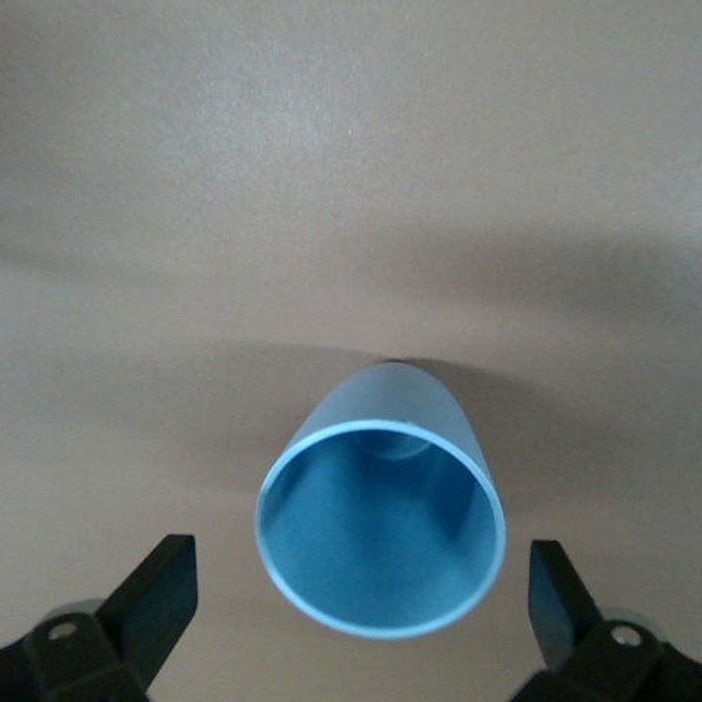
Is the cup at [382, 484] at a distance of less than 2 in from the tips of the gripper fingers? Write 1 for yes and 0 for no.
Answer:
0
